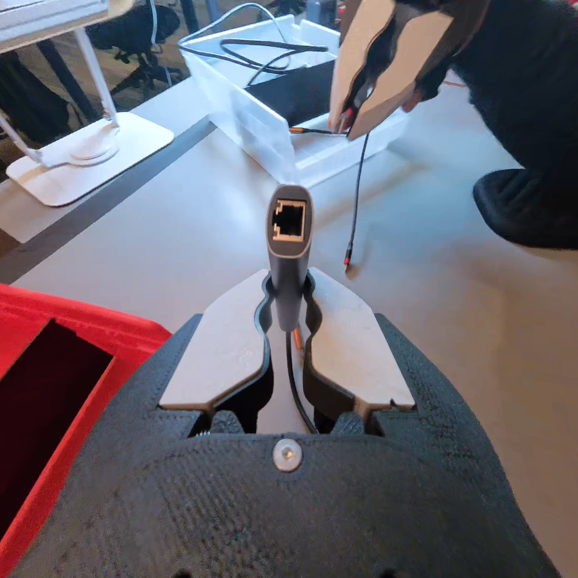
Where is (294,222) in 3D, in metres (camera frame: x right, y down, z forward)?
(0.002, -0.023, 0.084)

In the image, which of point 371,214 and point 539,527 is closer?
point 539,527

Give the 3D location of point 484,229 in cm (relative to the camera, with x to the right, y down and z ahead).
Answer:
(24.4, -7.5, 30.3)

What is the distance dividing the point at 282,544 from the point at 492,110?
1.263 ft

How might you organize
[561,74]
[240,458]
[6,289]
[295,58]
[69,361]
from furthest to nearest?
1. [295,58]
2. [561,74]
3. [69,361]
4. [6,289]
5. [240,458]

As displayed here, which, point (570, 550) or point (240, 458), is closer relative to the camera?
point (240, 458)

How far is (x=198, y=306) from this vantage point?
261 millimetres

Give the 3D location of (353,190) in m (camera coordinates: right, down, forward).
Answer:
(0.092, -0.141, 0.346)

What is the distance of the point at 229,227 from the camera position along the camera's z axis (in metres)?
0.317

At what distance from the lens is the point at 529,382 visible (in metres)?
0.214

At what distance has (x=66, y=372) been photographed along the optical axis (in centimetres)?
18.9

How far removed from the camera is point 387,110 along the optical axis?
0.614 feet

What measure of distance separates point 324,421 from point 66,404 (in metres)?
0.210

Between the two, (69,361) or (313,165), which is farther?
(313,165)

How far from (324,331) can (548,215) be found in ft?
1.205

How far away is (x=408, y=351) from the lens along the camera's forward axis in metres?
0.079

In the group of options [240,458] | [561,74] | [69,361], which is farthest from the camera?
[561,74]

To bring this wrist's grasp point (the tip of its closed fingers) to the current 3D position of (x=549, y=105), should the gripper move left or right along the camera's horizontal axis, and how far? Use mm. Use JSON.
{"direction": "right", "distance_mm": 249}

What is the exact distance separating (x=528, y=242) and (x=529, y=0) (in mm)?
218

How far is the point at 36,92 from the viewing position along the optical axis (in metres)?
1.380

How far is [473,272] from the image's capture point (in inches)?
10.72

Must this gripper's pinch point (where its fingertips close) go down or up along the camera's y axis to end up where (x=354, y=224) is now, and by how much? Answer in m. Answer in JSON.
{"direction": "up", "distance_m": 0.073}

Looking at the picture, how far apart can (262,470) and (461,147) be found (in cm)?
51.5

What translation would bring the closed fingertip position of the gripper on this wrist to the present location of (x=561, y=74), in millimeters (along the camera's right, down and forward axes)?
(244, -182, 72)

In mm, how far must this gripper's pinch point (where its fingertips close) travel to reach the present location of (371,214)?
227

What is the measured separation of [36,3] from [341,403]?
48.1cm

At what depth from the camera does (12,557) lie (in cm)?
16.6
